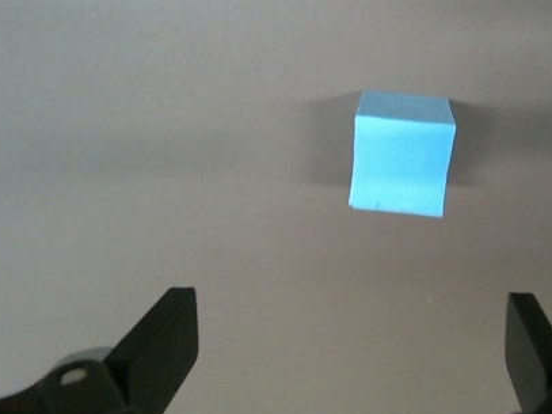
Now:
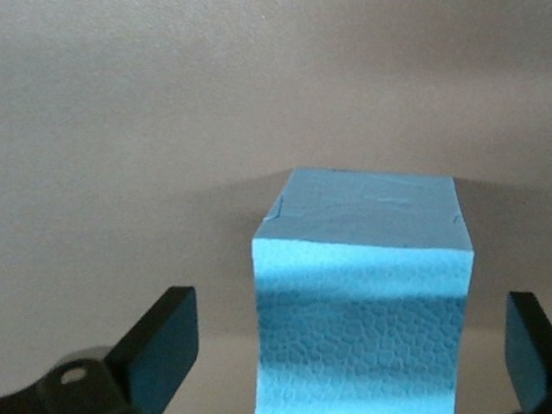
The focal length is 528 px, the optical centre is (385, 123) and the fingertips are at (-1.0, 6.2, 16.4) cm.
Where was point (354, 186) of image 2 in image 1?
[396, 99]
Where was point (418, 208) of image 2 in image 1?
[429, 109]
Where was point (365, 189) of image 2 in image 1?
[402, 101]
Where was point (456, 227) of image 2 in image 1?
[448, 116]
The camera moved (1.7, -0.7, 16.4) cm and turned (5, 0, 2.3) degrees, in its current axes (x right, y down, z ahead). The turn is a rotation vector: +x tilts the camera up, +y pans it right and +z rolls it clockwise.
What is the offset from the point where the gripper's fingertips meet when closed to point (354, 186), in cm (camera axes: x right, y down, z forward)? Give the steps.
Same point in image 1: (396, 99)
Lens distortion: small
Without the rotation = (396, 99) rotated by (-5, 0, -2.3) degrees = (396, 145)
Parallax in x = 396 - 354 = 42 px
Pixels from centre = 396 - 385 = 11 px
Depth = (focal length * move right - pixels from centre * move ahead) / parallax = (528 * 1.7 - 11 * 16.4) / 42 = (897.6 - 180.4) / 42 = 717.2 / 42 = 17.1 cm
Right of the camera = (x - centre x) * depth / focal length = (354 - 385) * 17.1 / 528 = -1.0 cm
Down from the camera = (y - centre y) * depth / focal length = (186 - 123) * 17.1 / 528 = 2.0 cm
From the fingertips = (right, down, depth) - fingertips = (-1.0, 2.0, 17.1) - (-1.0, 6.2, 16.4) = (0.0, -4.2, 0.7) cm
If I closed now, would that point be between the fingertips? no
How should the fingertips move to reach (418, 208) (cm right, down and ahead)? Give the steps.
Same point in image 1: (429, 109)
Lens distortion: small
Without the rotation = (429, 109) rotated by (-5, 0, -2.3) degrees = (429, 153)
Parallax in y = 153 - 208 = -55 px
Pixels from centre = 153 - 123 = 30 px
Depth = (focal length * move down - pixels from centre * move ahead) / parallax = (528 * (-0.7) - 30 * 16.4) / (-55) = (-369.6 - 492) / (-55) = -861.6 / (-55) = 15.7 cm
Right of the camera = (x - centre x) * depth / focal length = (418 - 385) * 15.7 / 528 = 1.0 cm
Down from the camera = (y - centre y) * depth / focal length = (208 - 123) * 15.7 / 528 = 2.5 cm
From the fingertips = (right, down, depth) - fingertips = (1.0, 2.5, 15.7) - (-1.0, 6.2, 16.4) = (2.0, -3.7, -0.7) cm
If I closed now, would that point be between the fingertips? no
